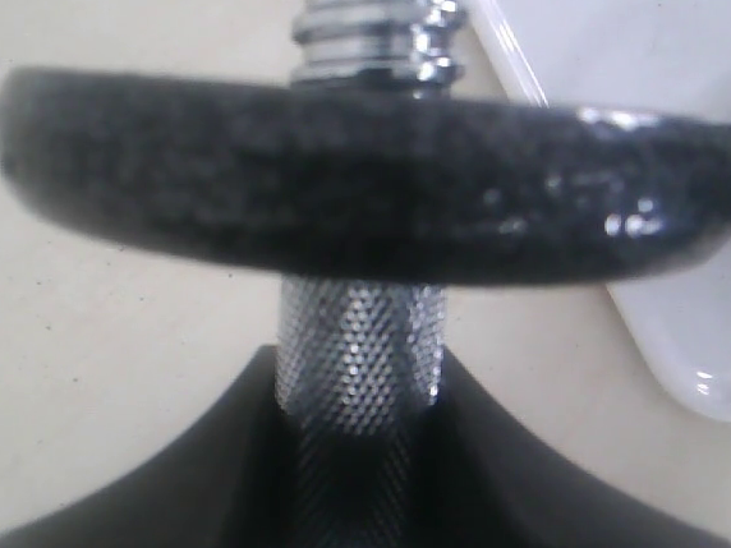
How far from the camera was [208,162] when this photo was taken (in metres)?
0.07

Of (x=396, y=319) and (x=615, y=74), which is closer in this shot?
(x=396, y=319)

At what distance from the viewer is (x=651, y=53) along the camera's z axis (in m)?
0.28

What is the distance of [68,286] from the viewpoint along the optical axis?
23.3 cm

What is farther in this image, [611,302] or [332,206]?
[611,302]

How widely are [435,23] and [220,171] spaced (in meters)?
0.04

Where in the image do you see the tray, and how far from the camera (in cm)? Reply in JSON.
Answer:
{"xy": [681, 346], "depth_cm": 24.5}

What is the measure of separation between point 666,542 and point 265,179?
0.182 feet

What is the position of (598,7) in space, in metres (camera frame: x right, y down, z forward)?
(0.108, -0.124, 0.291)

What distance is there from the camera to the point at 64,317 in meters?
0.23

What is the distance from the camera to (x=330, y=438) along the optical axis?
9.8 cm

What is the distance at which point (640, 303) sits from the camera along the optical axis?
0.817 feet

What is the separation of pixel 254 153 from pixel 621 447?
8.29 inches

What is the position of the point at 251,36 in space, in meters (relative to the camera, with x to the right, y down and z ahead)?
(-0.050, -0.104, 0.273)

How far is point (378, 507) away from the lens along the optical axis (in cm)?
10.0

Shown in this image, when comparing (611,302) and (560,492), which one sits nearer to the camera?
(560,492)

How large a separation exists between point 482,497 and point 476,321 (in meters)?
0.17

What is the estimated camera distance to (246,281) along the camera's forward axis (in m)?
0.24

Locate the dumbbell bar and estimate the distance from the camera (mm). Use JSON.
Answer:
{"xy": [359, 351], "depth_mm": 95}
